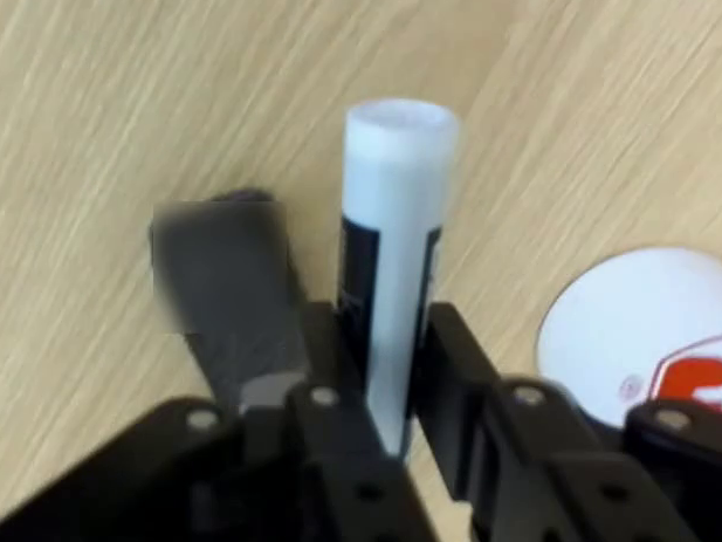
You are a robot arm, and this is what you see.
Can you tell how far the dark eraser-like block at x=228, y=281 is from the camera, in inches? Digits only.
12.8
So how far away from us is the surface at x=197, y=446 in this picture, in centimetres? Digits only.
11.1
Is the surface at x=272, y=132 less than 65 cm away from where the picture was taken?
yes
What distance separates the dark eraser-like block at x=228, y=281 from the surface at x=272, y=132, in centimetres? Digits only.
6.0
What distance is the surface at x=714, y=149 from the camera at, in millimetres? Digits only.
358
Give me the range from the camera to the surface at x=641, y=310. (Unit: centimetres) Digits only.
33.8
